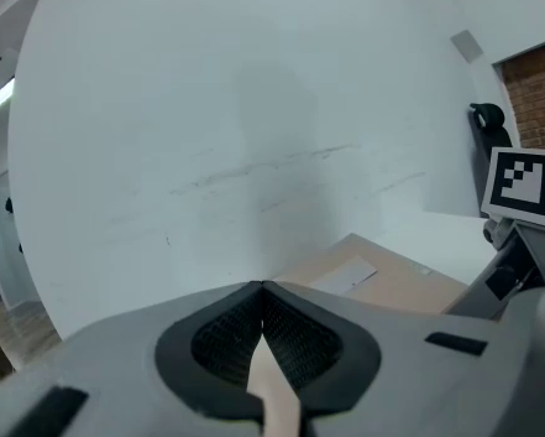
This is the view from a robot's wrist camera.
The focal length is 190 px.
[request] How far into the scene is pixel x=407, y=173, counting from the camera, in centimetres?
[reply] about 60.4 centimetres
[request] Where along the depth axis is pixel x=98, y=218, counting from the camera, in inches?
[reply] about 15.2 inches
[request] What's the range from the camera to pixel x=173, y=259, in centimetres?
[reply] about 45.0 centimetres
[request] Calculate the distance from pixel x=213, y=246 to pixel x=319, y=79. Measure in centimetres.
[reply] about 58.7 centimetres
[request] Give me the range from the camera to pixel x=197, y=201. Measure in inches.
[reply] about 17.5 inches
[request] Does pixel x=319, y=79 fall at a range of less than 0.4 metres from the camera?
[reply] nope
